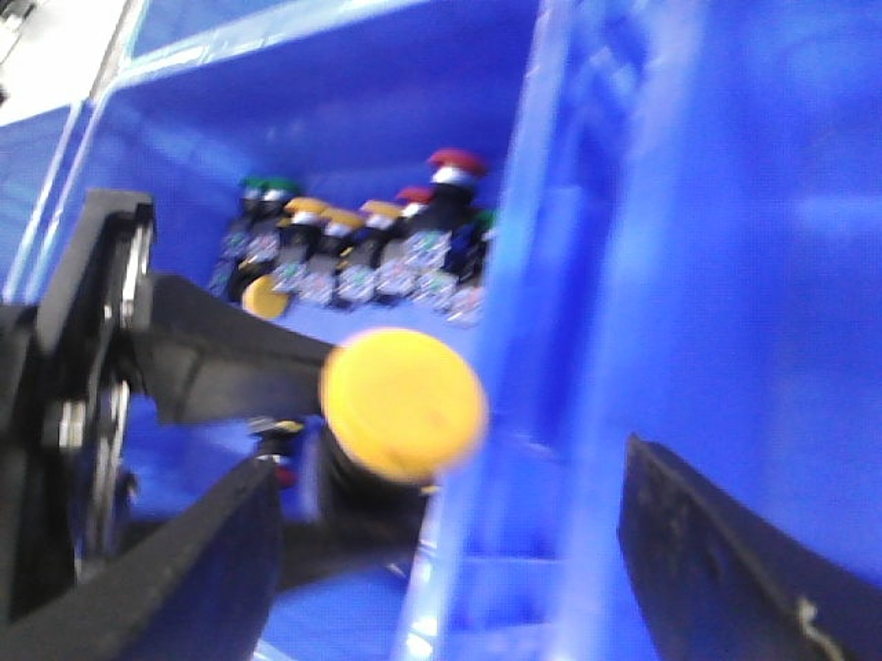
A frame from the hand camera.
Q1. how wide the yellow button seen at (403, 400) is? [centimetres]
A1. Close to 3.7 cm.

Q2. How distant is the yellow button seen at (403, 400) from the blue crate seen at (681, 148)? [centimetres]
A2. Looks like 13.9 cm.

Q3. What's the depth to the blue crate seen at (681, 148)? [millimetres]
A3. I'd say 232 mm.

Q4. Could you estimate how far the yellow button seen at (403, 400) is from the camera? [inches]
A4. The yellow button seen at (403, 400) sits about 6.2 in away.

